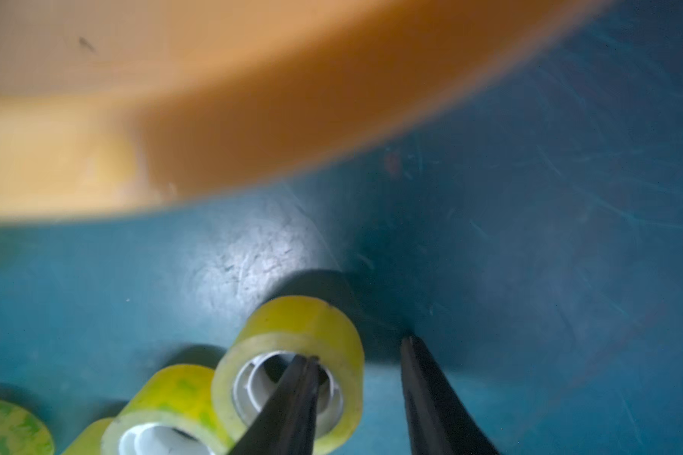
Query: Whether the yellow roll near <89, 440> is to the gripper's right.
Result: No.
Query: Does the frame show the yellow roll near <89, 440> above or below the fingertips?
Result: Below.
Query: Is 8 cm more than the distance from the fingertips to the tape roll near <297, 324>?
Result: Yes.
